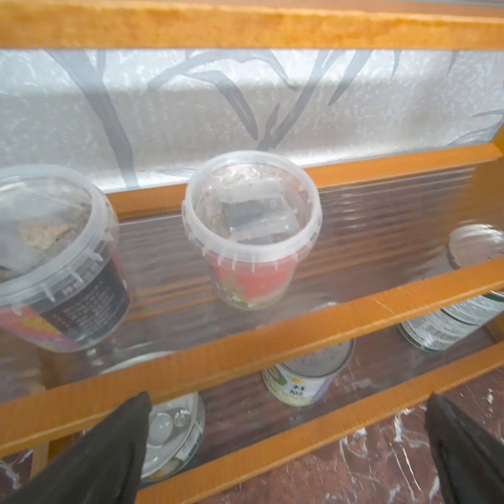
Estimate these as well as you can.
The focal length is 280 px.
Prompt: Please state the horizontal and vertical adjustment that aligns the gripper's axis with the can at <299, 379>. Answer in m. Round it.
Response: right: 0.01 and down: 0.09

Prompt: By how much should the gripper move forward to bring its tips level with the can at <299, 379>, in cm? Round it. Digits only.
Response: 9

